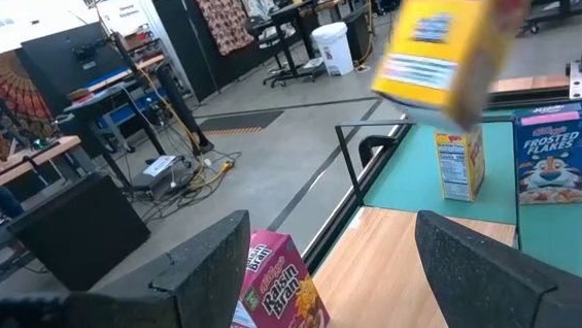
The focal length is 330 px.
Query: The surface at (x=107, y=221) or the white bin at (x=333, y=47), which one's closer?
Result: the surface at (x=107, y=221)
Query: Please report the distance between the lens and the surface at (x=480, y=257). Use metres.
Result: 0.07 m
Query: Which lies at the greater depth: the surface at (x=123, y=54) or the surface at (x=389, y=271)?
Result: the surface at (x=123, y=54)
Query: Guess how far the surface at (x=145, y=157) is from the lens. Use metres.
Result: 3.93 m
